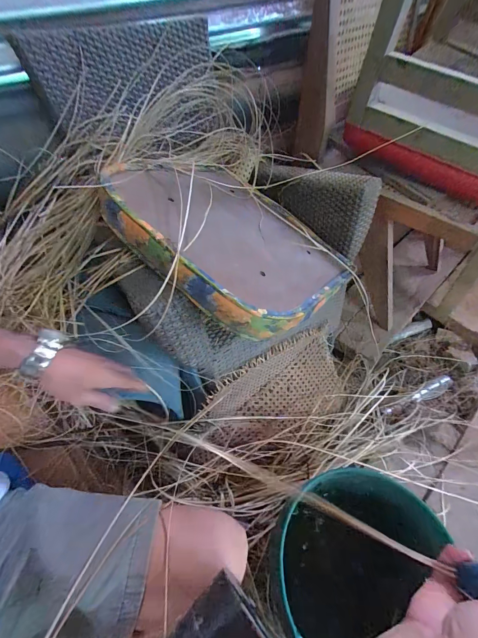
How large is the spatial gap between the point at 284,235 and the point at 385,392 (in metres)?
0.64

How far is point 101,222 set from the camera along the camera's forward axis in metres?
0.57

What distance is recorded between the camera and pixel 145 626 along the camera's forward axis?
0.38 m

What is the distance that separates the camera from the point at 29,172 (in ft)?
2.16

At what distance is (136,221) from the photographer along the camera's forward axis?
1.460ft

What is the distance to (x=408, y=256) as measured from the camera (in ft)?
4.05

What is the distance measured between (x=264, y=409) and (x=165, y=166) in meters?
0.63

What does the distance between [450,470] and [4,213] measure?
1287 millimetres

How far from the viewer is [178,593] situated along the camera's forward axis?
371 millimetres

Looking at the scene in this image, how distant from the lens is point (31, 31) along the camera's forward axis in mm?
581

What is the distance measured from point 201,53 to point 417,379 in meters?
1.25

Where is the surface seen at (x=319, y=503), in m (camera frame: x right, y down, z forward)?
(0.114, 0.261, 0.409)

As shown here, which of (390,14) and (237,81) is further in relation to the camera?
(237,81)

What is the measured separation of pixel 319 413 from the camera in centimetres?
83.8

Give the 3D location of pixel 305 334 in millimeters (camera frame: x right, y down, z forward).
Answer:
(178, 41, 776)

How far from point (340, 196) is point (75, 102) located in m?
0.64

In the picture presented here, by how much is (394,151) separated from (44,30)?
80.9 cm

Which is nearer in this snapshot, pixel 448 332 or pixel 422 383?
pixel 422 383

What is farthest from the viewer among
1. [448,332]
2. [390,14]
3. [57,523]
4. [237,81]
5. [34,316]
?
[448,332]

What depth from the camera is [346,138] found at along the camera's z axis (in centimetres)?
81.3

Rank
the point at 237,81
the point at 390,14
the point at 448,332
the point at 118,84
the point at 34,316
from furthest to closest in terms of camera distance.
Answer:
1. the point at 448,332
2. the point at 237,81
3. the point at 118,84
4. the point at 390,14
5. the point at 34,316

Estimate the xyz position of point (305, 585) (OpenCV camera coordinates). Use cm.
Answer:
(12.2, 49.3, 53.4)
